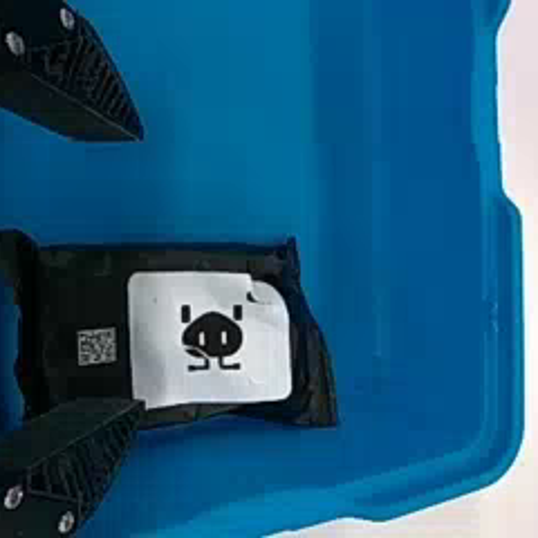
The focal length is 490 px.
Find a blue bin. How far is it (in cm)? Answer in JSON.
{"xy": [314, 99], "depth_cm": 25.6}
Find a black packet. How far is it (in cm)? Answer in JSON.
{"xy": [66, 279], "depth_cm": 18.5}
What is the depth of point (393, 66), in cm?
24.7
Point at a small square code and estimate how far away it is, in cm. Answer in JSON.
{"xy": [97, 341], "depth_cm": 18.9}
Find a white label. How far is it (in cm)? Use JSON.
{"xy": [209, 319], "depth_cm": 20.2}
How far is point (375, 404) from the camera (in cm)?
24.9
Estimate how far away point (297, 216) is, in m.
0.250
